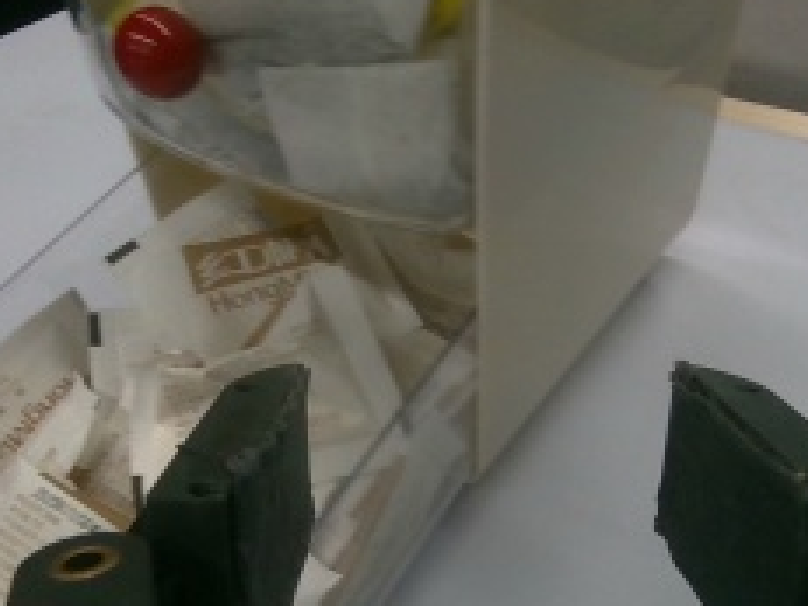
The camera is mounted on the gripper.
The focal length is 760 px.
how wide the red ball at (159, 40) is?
16 millimeters.
